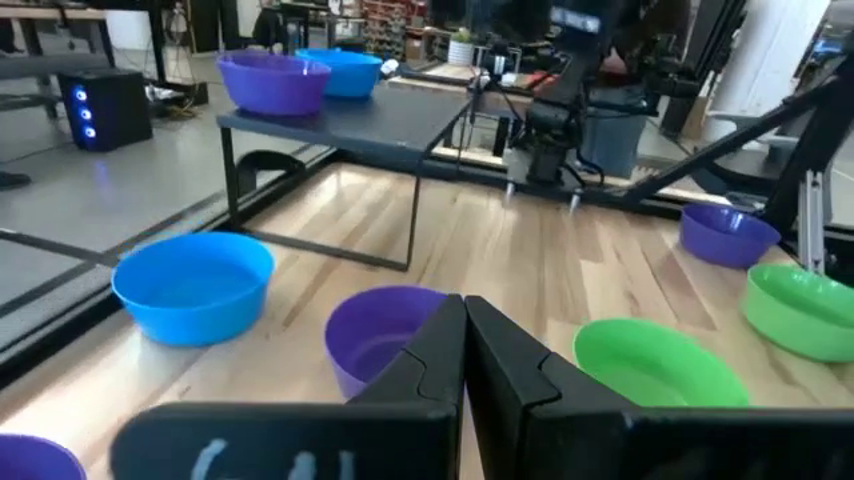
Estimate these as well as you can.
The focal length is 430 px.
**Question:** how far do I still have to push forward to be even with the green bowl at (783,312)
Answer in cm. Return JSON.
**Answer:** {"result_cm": 25.5}

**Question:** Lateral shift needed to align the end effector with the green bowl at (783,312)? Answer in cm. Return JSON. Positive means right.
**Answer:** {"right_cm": 31.5}

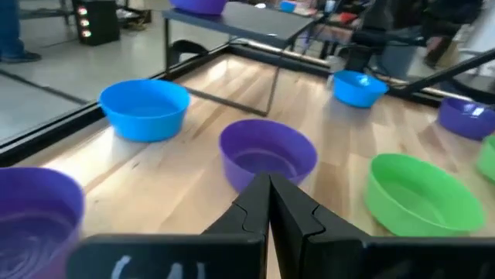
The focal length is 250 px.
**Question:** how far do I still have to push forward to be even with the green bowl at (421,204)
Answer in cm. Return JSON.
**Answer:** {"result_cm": 17.1}

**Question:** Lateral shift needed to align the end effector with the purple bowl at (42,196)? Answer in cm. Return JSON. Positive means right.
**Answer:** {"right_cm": -19.4}

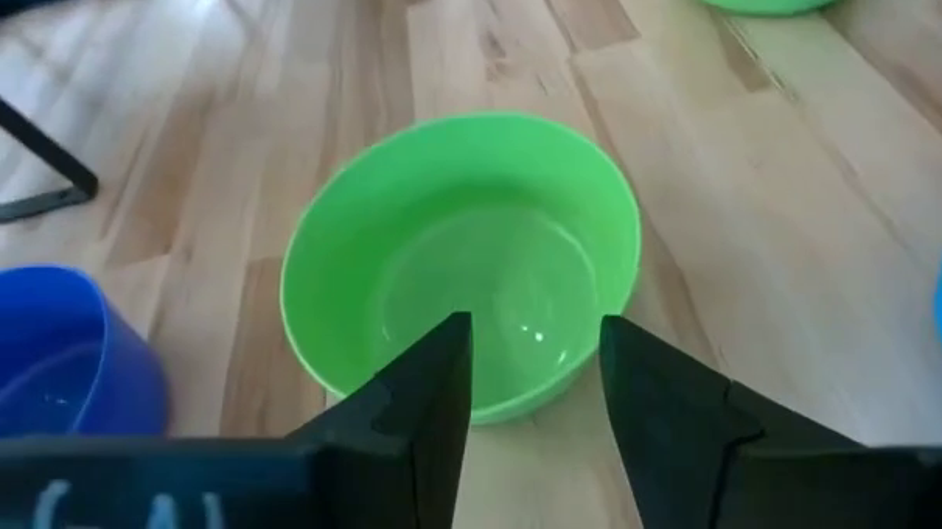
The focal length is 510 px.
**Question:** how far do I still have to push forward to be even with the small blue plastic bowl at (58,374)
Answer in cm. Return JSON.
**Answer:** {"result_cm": 7.9}

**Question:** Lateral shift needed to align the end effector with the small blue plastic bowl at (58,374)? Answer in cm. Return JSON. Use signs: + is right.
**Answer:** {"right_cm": -19.1}

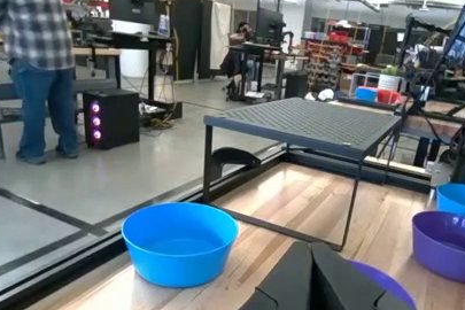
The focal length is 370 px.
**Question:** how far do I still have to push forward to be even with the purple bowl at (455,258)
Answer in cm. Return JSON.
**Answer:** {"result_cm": 27.0}

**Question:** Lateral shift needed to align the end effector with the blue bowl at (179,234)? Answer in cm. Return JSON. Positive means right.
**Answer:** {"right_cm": -12.8}

